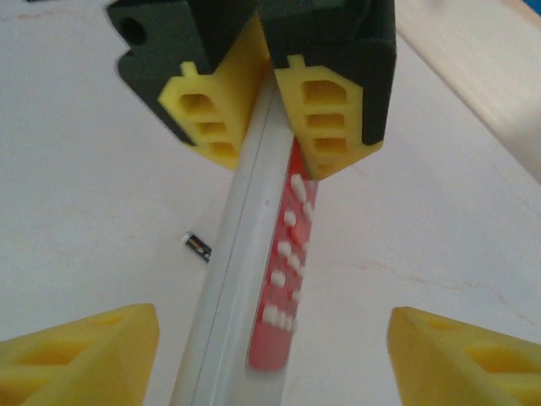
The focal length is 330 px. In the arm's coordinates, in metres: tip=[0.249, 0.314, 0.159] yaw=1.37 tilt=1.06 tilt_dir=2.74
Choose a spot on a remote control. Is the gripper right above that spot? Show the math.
Remote control: pixel (254, 279)
Going straight down, the gripper lands at: (273, 321)
Gap right in the image ≈ -0.012 m
Gap up in the image ≈ 0.005 m
Image right, in the arm's axes = (cos(yaw), sin(yaw)) = (cos(1.37), sin(1.37)) = (0.199, 0.980)
Image up, in the arm's axes = (-sin(yaw), cos(yaw)) = (-0.980, 0.199)
Move = gap right * image right + gap up * image up = -0.012 * (0.199, 0.980) + 0.005 * (-0.980, 0.199) = (-0.007, -0.011) m
Target = tip + move = (0.249, 0.314) + (-0.007, -0.011) = (0.242, 0.303) m
Length of the move = sqrt((-0.007)^2 + (-0.011)^2) = 0.013 m
Lined up (within 0.02 m)? 0.013 < 0.02, so yes
